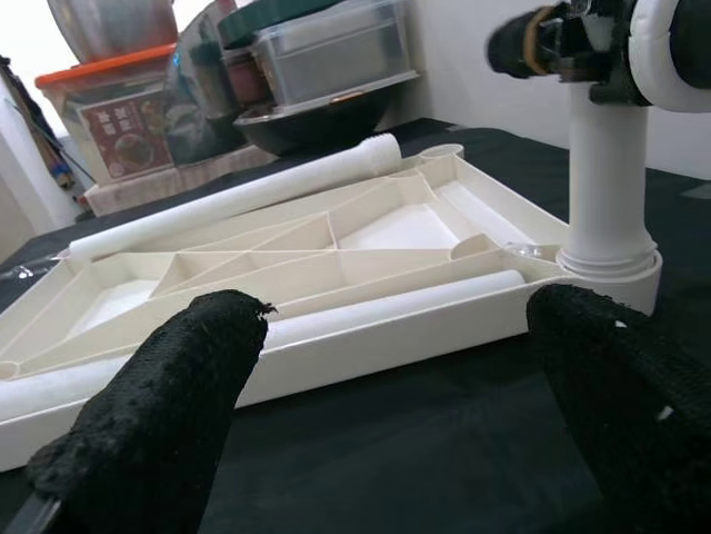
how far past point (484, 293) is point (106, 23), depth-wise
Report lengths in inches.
27.3
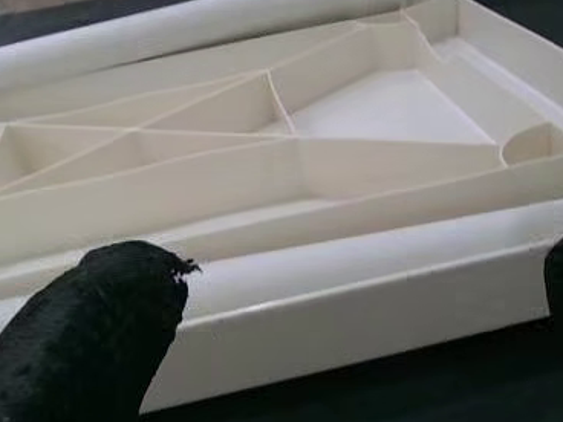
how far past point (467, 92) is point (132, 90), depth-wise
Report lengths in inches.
2.9
